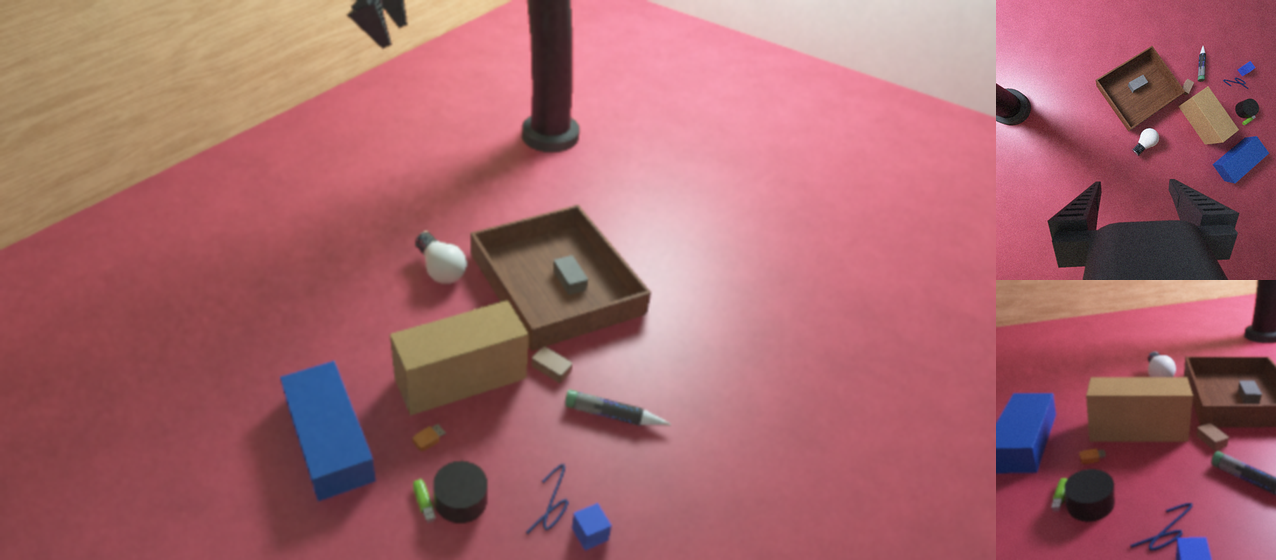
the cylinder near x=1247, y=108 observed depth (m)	0.464
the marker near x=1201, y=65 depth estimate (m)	0.461
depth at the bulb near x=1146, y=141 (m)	0.378
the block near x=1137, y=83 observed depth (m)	0.412
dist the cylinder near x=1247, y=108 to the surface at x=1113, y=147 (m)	0.403
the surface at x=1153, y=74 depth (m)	0.444
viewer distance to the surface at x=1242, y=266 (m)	0.440
